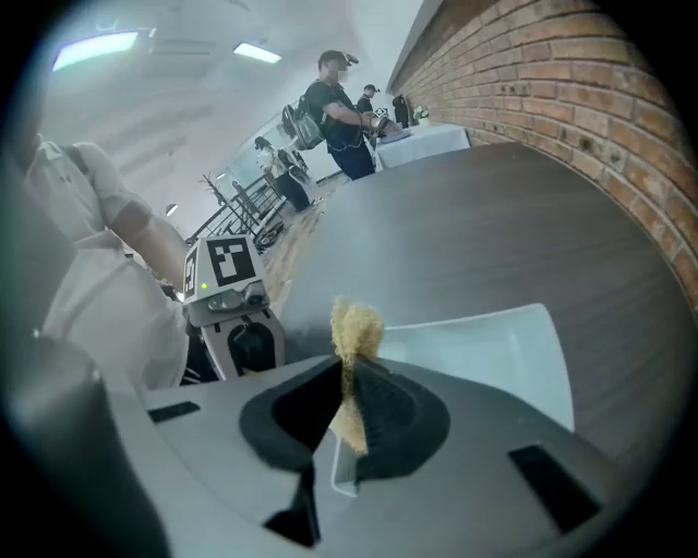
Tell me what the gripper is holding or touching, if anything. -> The gripper is holding a yellowish, spongy-looking piece of material between its jaws.
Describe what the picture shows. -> A gripper holds a yellowish, spongy-looking piece near a white dish on a dark table, with a second device bearing a black-and-white marker, several people and a brick wall around it.
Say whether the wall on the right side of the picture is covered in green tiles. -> No, the wall on the right is made of reddish-brown brick.
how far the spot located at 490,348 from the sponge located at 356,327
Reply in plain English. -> approx 15.1 cm
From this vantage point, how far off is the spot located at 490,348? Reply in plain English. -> It's about 13.3 cm away.
